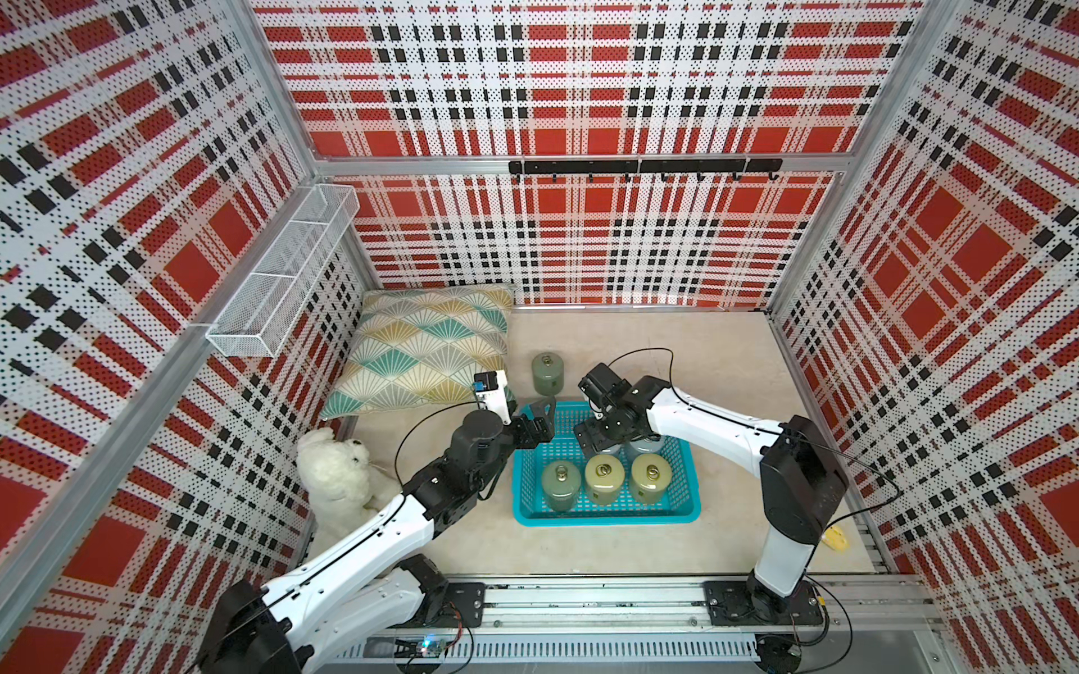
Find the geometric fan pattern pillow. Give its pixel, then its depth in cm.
(415, 349), 93.4 cm
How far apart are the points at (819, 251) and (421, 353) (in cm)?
103.3
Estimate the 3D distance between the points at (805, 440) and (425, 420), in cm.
54.6
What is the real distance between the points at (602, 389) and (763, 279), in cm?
78.1
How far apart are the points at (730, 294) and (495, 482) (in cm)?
92.5
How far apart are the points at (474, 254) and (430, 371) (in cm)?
39.7
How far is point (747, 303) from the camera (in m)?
1.257
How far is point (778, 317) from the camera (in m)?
1.258
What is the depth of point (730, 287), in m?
1.232
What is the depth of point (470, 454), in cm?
55.5
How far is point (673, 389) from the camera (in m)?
0.617
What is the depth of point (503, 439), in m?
0.571
